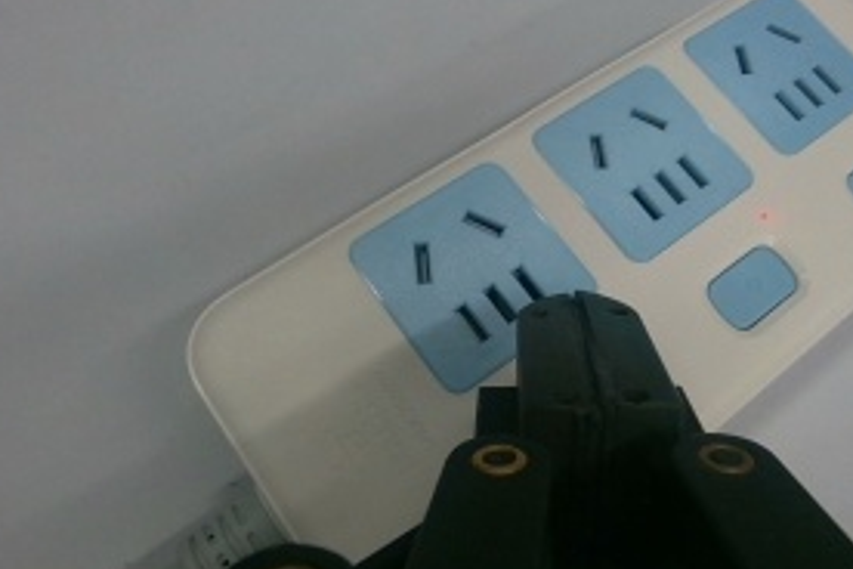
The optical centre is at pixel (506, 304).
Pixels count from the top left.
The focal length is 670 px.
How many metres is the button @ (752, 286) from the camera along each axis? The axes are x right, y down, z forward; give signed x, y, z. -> (0.047, -0.004, 0.127)
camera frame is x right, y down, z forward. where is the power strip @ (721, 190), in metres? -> (0.043, -0.023, 0.133)
